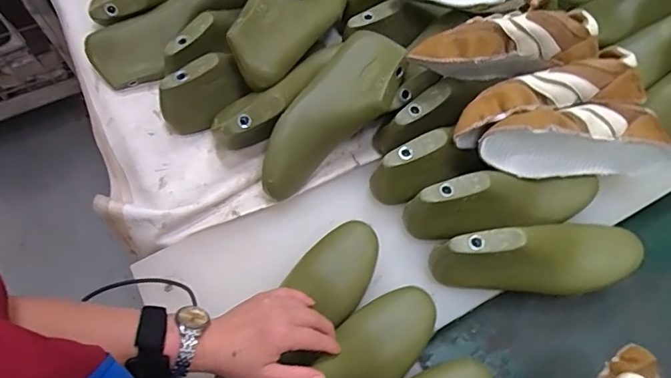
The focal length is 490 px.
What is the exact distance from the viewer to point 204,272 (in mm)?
595

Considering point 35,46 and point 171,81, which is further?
point 35,46

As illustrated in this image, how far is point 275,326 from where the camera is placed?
0.441 meters

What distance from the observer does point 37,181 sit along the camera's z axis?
145.3cm

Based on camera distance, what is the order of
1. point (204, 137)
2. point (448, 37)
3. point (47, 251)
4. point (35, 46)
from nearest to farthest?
point (448, 37) < point (204, 137) < point (35, 46) < point (47, 251)

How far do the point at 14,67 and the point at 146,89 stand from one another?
0.841 metres

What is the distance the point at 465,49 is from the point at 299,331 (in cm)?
34.8

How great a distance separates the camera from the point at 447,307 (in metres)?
0.585

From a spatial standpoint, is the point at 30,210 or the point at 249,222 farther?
the point at 30,210

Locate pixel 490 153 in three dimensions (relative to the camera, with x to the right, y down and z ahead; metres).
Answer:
(0.178, -0.040, 0.559)

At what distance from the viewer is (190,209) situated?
23.86 inches

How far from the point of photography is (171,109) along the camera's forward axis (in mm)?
627

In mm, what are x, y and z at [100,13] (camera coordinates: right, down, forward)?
(-325, -242, 675)

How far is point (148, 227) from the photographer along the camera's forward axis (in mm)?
593

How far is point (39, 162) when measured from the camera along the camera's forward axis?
145.2cm

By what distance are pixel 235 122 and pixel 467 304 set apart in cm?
35.4

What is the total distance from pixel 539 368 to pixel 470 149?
281 millimetres

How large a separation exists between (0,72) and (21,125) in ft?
0.650

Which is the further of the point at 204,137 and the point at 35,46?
the point at 35,46

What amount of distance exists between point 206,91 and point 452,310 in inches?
16.15

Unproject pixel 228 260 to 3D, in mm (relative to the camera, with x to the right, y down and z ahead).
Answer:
(-132, 89, 602)

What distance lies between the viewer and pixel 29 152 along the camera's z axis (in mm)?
1460

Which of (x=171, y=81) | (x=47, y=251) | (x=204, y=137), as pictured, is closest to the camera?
(x=171, y=81)
